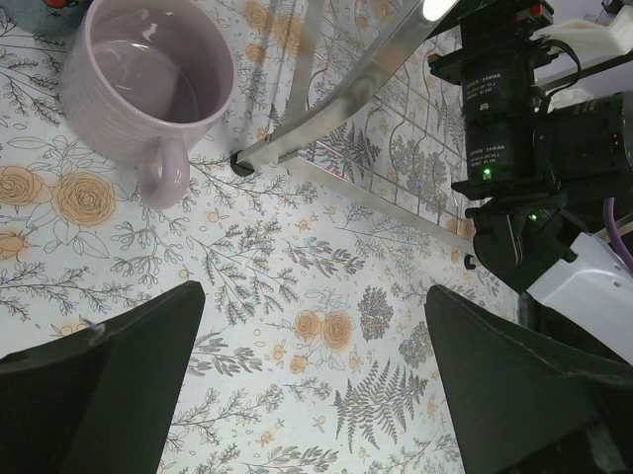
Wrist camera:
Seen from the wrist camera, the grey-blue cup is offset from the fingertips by 6.7 inches left.
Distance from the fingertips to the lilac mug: 9.8 inches.
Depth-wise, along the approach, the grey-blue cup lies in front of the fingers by 7.0 inches.
